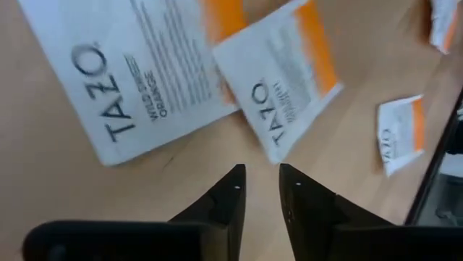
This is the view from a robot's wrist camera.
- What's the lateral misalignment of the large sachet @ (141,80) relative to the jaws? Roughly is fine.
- left by 5 centimetres
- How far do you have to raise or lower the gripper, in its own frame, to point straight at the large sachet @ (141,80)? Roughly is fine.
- up by 4 centimetres
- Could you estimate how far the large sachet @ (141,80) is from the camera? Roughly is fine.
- 9 centimetres
